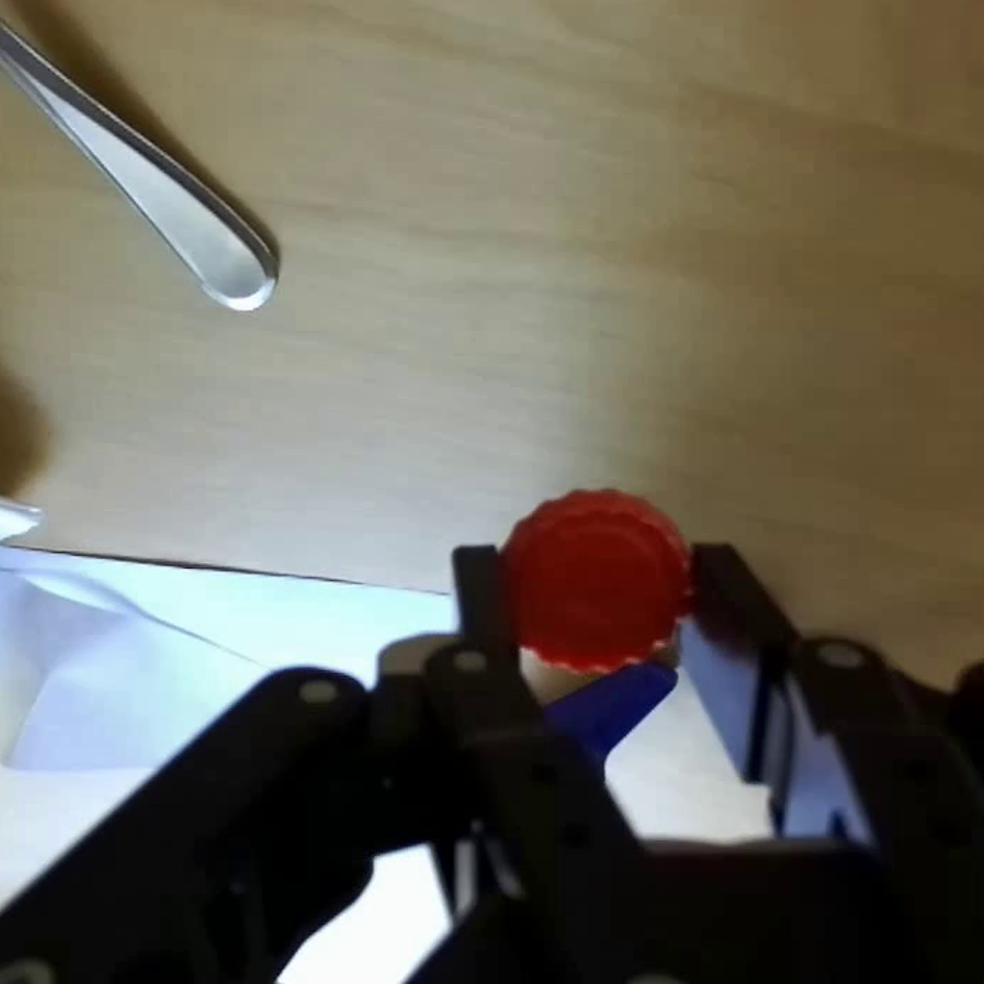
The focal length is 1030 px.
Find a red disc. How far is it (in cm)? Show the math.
Pixel: (593, 552)
Endpoints: (596, 492), (596, 670)
Apparent size = 670 - 492 = 178 px
Real size ~ 2.9 cm
Distance from the camera = focal length * real size / apparent size = 1030 * 2.9 / 178 = 16.8 cm
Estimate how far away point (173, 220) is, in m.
0.261
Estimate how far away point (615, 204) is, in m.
0.251
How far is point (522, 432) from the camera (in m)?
0.305
